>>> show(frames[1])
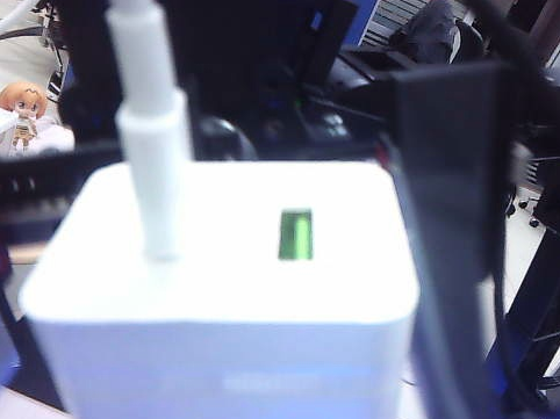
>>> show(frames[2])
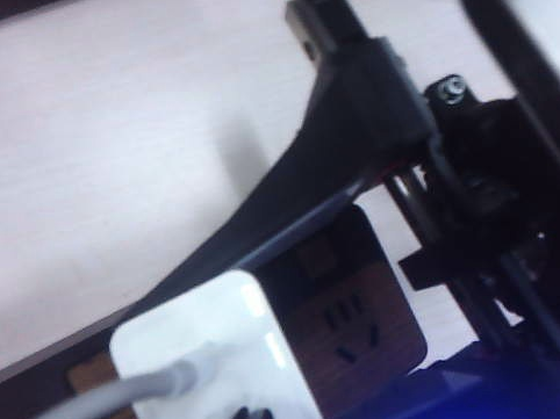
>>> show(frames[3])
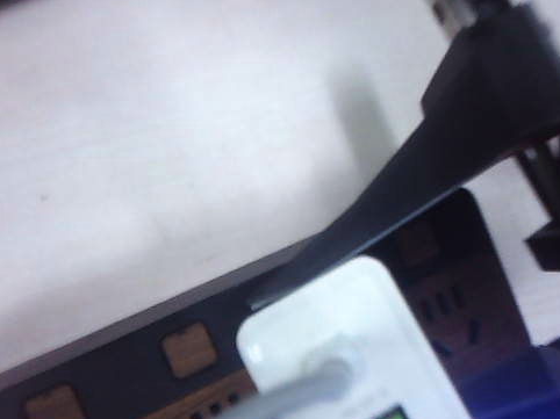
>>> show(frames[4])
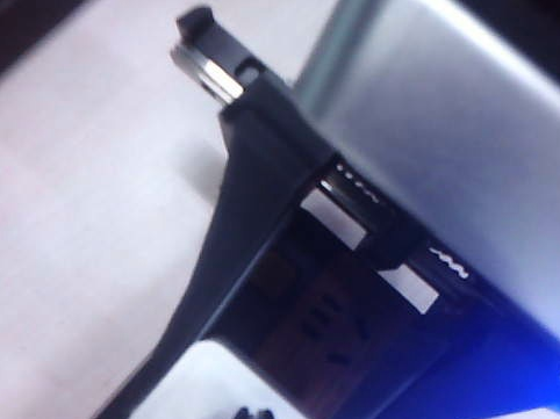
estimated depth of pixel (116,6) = 22 centimeters
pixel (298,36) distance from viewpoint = 24 centimeters
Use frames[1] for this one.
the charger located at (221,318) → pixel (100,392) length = 2 centimeters
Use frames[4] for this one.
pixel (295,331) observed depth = 18 centimeters
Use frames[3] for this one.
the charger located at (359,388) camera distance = 10 centimeters
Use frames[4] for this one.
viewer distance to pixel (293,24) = 24 centimeters
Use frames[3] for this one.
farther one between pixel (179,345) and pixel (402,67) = Pixel (402,67)
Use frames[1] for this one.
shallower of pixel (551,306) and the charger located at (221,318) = The charger located at (221,318)
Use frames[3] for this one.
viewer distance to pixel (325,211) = 20 centimeters
